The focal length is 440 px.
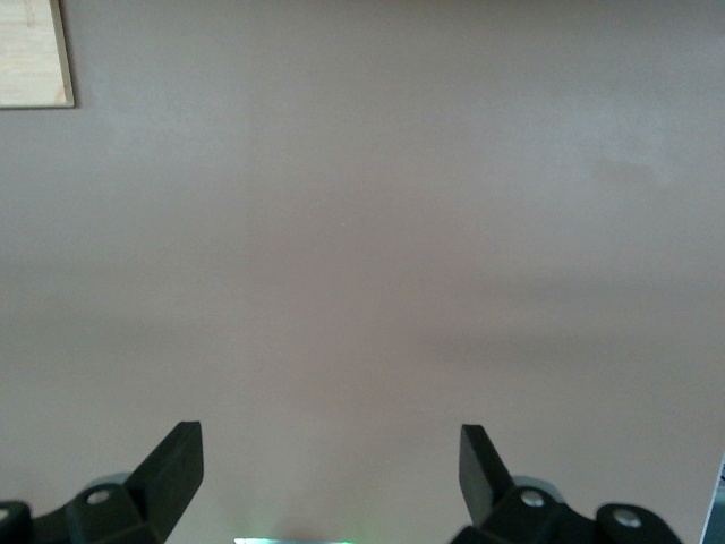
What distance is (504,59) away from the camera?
0.552 m

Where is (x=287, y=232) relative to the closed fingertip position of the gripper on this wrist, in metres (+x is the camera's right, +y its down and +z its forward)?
(-0.095, -0.115, 0.432)

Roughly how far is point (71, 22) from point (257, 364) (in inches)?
19.55

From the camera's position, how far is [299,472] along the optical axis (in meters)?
0.679

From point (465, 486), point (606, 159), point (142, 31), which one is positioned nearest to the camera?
point (465, 486)

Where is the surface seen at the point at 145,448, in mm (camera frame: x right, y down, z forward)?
(-336, 266, 664)

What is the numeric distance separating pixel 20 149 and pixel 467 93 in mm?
583

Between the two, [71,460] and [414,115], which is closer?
[414,115]

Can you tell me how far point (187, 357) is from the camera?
0.633m

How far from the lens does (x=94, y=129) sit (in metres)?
0.561

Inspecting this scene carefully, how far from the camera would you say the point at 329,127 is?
0.567m

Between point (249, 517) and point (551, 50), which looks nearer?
point (551, 50)

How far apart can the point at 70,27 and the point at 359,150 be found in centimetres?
38.4

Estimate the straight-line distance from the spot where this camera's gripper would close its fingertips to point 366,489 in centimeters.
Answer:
59.4

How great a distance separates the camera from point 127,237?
0.593 m

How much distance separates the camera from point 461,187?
1.927 ft

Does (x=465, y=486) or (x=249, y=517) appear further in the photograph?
(x=249, y=517)

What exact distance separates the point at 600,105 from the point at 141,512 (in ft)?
2.123

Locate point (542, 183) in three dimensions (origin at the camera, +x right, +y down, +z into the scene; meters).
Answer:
(0.238, -0.122, 0.588)

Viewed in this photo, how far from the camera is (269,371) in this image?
0.640 m

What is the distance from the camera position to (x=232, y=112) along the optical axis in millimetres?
560

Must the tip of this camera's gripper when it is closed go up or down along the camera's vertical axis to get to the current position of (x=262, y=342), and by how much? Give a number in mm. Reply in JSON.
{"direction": "down", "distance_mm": 40}

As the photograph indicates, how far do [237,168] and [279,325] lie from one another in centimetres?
22.3

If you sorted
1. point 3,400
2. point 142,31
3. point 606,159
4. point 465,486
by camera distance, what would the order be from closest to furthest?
1. point 465,486
2. point 142,31
3. point 606,159
4. point 3,400

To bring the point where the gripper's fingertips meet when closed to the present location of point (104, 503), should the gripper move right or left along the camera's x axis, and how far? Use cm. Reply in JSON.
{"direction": "left", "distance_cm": 5.1}

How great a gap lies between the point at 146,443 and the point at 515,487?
0.696 m

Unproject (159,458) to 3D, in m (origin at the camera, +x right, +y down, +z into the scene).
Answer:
(-0.058, 0.052, 0.123)
